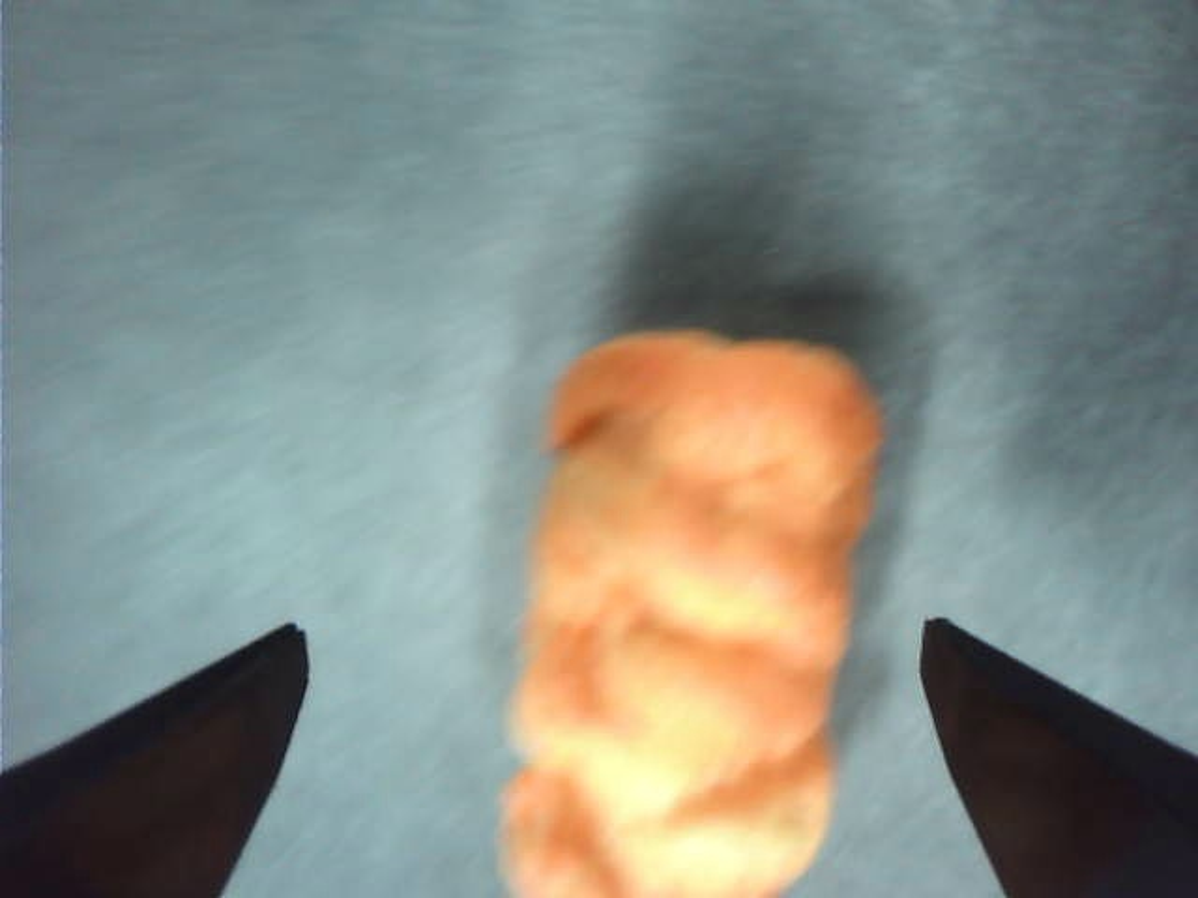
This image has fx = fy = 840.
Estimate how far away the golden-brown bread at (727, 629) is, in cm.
13.5
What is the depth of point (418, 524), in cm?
18.8
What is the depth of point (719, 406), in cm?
12.3
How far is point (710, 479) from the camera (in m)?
0.123
